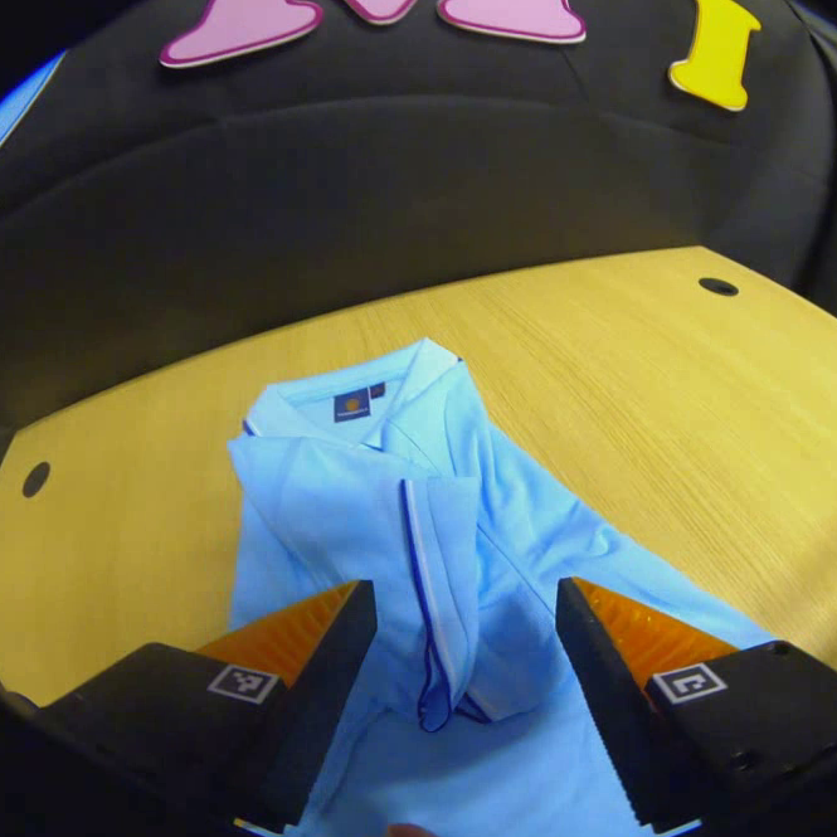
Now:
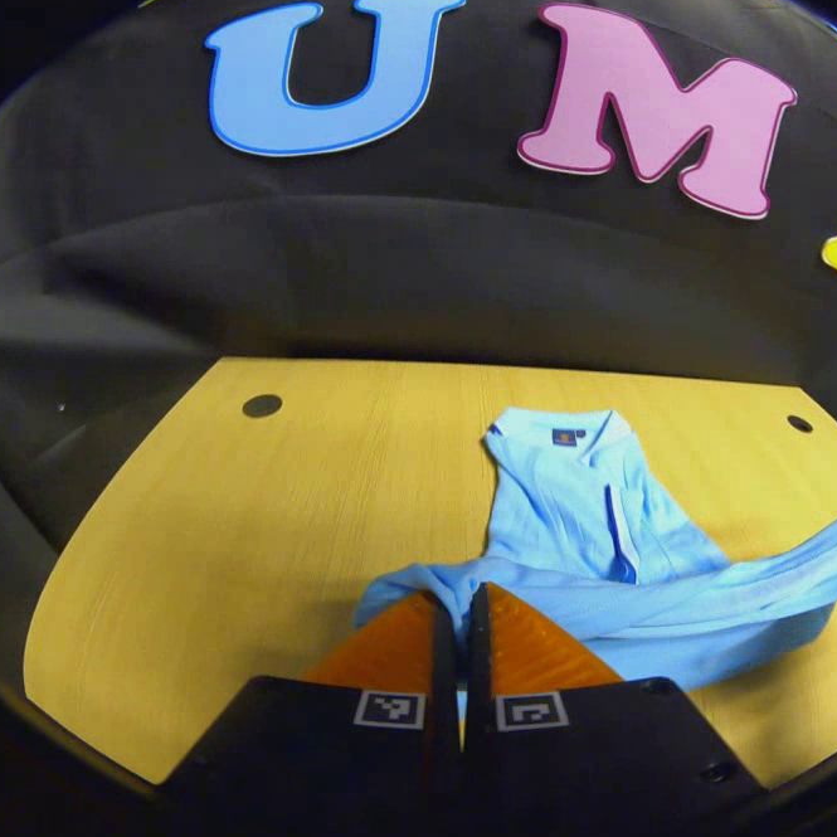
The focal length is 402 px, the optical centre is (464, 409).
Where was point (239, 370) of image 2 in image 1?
[25, 442]
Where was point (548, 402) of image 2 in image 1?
[337, 358]
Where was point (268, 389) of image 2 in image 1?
[42, 456]
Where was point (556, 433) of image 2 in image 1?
[341, 402]
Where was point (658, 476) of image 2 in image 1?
[510, 426]
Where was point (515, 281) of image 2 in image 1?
[228, 210]
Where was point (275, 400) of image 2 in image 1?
[45, 469]
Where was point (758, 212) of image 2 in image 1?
[573, 34]
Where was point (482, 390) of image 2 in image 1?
[250, 373]
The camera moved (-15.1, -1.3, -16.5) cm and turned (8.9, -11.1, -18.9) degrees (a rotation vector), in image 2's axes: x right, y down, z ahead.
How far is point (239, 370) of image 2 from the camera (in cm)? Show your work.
Same point in image 1: (25, 442)
Lens distortion: too large to triangulate
Depth by eye ≈ 55.5 cm
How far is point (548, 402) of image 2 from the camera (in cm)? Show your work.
Same point in image 1: (337, 358)
Lens distortion: too large to triangulate
Depth by eye ≈ 54.3 cm
